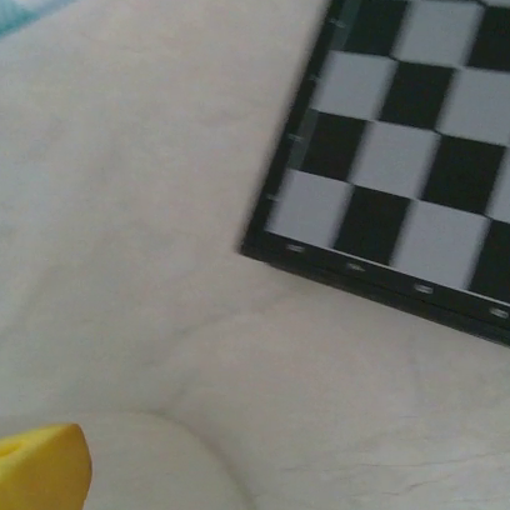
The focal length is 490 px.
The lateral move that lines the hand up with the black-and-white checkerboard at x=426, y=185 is 5.5 cm to the right.
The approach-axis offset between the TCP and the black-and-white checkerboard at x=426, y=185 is 19.3 cm.
